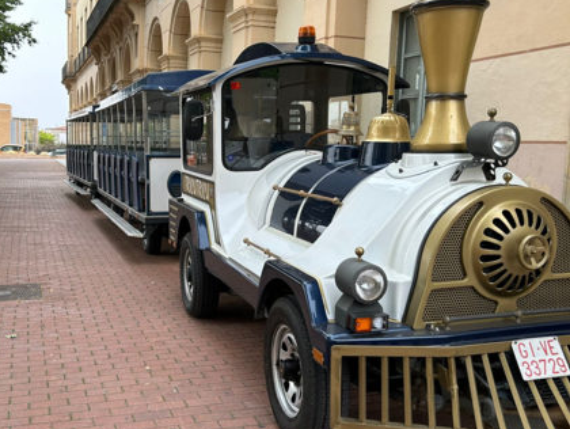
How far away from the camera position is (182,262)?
21.2ft

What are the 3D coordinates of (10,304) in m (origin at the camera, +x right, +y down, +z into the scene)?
(-2.88, 0.95, 6.50)

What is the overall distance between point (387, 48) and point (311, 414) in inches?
271

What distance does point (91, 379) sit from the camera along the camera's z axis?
455 centimetres

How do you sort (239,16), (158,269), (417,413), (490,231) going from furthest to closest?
(239,16) > (158,269) > (417,413) > (490,231)

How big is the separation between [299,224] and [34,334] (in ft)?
9.03

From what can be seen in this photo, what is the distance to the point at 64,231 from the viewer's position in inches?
468

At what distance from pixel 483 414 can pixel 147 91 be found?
24.1 feet

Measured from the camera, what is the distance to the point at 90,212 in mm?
15140

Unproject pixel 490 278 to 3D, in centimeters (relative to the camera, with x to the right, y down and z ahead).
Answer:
(101, 32, 326)

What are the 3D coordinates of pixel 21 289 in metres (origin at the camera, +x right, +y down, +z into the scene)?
(-3.03, 0.87, 7.14)

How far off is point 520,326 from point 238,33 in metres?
10.9

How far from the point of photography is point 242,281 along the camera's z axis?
181 inches

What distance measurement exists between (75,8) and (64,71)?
250 inches

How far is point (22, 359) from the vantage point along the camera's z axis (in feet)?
16.1

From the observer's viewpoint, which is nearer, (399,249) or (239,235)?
(399,249)

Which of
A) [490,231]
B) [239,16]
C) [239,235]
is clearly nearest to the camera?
[490,231]

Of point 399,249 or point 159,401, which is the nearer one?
point 399,249

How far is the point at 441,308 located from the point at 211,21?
533 inches

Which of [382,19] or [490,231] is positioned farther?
[382,19]

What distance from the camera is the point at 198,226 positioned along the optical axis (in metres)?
5.69

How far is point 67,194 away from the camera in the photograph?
20.2m

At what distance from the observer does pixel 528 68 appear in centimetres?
608
